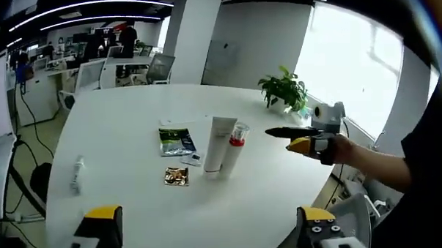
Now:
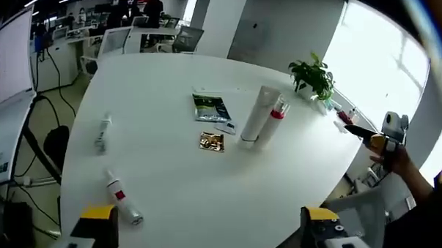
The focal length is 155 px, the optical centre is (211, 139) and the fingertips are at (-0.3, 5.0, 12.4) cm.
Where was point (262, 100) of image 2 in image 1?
[216, 132]
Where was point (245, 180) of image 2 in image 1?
[210, 210]
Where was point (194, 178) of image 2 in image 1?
[160, 213]
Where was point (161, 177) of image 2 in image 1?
[130, 215]
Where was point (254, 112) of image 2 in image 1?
[211, 144]
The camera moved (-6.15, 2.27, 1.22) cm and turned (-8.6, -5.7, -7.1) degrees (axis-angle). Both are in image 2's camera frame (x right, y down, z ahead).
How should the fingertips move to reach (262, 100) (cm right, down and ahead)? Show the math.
In image 1: (216, 132)
Lens distortion: too large to triangulate
Estimated depth ≈ 31.9 cm
Right of the camera ≈ 11.2 cm
Down from the camera ≈ -8.6 cm
From the fingertips = (right, down, depth) − fingertips = (11.2, -8.6, 31.9) − (-0.3, 5.0, 12.4) = (11.5, -13.6, 19.5) cm
Would the fingertips close on that exact spot? no
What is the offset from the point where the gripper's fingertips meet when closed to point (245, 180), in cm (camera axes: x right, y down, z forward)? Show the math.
In image 1: (210, 210)
Lens distortion: small
Corrected for the turn = (210, 210) rotated by (8.6, 5.7, 7.1) degrees = (218, 184)
Shift in x = 218 − 245 = -27 px
Pixels from centre = 218 − 211 = 7 px
Depth = (focal length × move right − pixels from centre × move ahead) ÷ shift = (155 × (-6.15) − 7 × 1.22) ÷ (-27) = (-953.25 − 8.54) ÷ (-27) = -961.79 ÷ (-27) = 35.6 cm
Right of the camera ≈ 8.2 cm
Down from the camera ≈ 9.8 cm
From the fingertips = (right, down, depth) − fingertips = (8.2, 9.8, 35.6) − (-0.3, 5.0, 12.4) = (8.5, 4.8, 23.2) cm
Would the fingertips close on that exact spot? no
